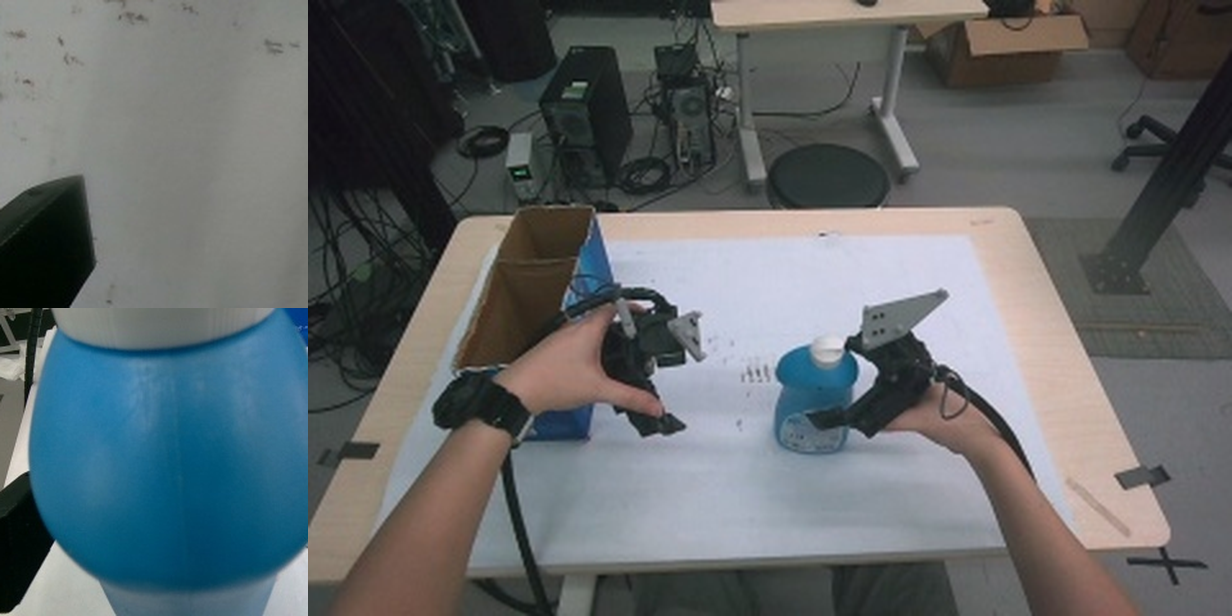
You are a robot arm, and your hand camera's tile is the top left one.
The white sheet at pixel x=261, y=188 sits 18.7 cm from the camera.
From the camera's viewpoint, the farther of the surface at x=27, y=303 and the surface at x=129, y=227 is the surface at x=129, y=227.
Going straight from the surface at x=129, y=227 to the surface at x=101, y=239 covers 1.6 cm.
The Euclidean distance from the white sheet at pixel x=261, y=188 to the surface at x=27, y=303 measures 13.2 cm.
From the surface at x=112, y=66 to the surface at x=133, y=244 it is 8.7 cm.
